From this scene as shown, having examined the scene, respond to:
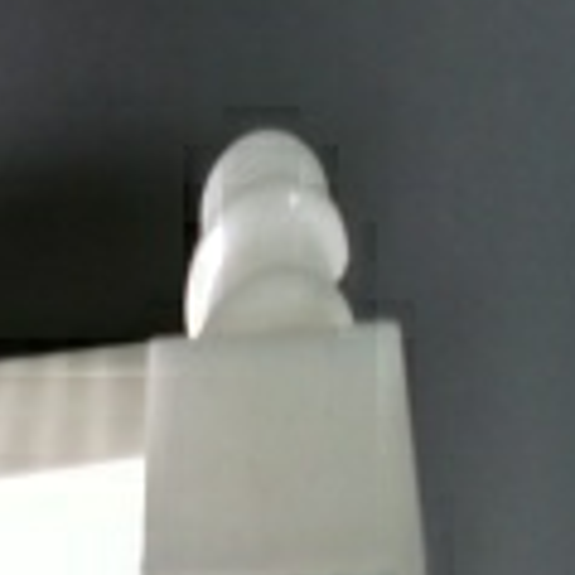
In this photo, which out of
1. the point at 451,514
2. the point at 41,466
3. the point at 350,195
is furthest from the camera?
the point at 451,514

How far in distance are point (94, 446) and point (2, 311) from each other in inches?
1.11

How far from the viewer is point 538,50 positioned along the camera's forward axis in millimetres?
174

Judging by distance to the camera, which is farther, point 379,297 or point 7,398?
point 379,297

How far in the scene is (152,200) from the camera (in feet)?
0.535

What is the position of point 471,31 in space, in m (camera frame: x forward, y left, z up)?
(0.170, -0.039, 0.031)

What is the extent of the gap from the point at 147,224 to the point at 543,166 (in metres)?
0.090

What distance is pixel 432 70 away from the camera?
0.170 metres

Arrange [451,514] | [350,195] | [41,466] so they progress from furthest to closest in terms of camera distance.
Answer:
1. [451,514]
2. [350,195]
3. [41,466]

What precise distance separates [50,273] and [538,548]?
130 millimetres

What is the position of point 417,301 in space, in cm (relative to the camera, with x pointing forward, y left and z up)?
(18.1, -3.0, -0.2)

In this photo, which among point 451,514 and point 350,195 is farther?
point 451,514

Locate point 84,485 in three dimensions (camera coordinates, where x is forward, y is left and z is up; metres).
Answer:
(0.152, 0.041, -0.023)

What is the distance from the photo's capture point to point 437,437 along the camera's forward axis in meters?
0.190

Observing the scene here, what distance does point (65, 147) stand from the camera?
15.8 centimetres

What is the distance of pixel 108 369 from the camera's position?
6.48 inches

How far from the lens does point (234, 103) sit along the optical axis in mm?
163

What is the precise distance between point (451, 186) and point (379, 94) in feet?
0.071

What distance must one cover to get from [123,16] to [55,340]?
43 mm

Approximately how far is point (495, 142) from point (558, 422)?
4.7 centimetres

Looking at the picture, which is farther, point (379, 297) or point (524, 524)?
point (524, 524)

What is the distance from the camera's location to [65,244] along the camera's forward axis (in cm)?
16.2

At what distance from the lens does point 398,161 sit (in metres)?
0.173
